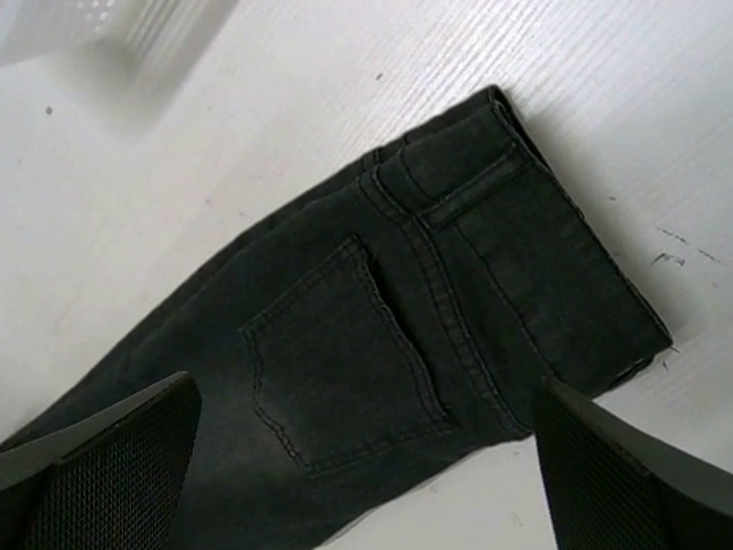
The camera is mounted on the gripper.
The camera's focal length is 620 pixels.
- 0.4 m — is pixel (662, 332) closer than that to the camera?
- Yep
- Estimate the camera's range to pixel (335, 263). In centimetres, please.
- ~33.3 cm
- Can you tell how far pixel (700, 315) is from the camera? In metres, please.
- ~0.290 m
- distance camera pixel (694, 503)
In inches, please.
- ~2.8 in
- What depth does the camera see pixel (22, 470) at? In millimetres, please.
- ~85 mm
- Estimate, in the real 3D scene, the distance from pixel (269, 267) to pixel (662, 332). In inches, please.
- ~8.3 in
